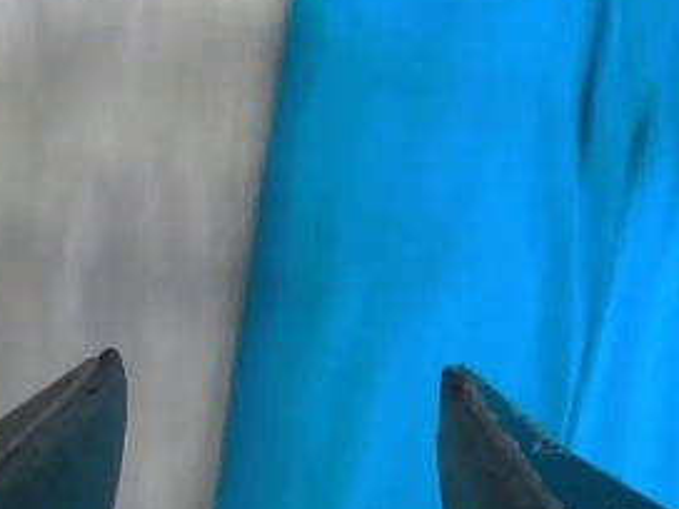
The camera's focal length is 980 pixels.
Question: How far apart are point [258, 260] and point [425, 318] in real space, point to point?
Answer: 4.9 centimeters

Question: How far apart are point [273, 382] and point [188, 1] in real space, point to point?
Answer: 8.7 centimeters

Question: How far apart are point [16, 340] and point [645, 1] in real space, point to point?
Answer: 17.5 centimeters

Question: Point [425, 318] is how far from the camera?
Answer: 24.3 centimeters

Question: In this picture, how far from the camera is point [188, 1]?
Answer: 19.7 centimeters

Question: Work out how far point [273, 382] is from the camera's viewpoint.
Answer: 22.5 centimeters

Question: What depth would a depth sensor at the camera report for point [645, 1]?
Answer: 25.3 centimeters

